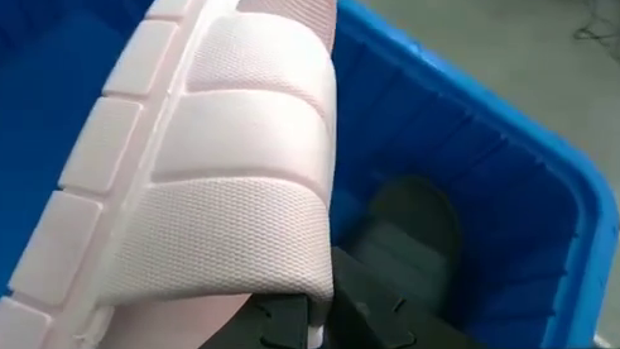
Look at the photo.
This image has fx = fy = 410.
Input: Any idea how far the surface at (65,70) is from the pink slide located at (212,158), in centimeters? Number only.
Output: 42.9
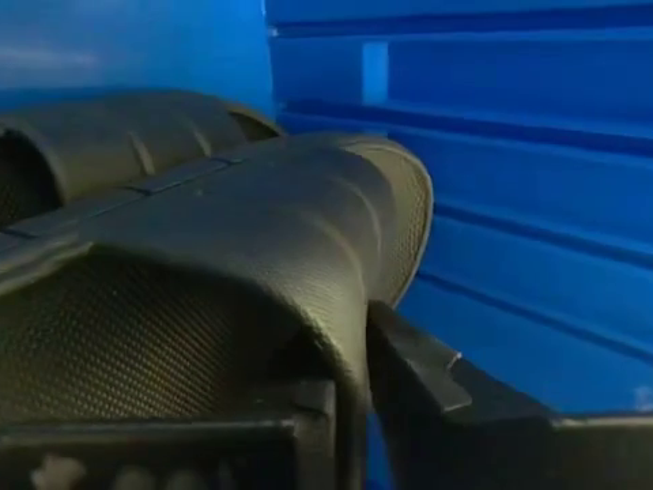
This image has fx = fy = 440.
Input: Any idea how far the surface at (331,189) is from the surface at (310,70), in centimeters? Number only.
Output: 9.3
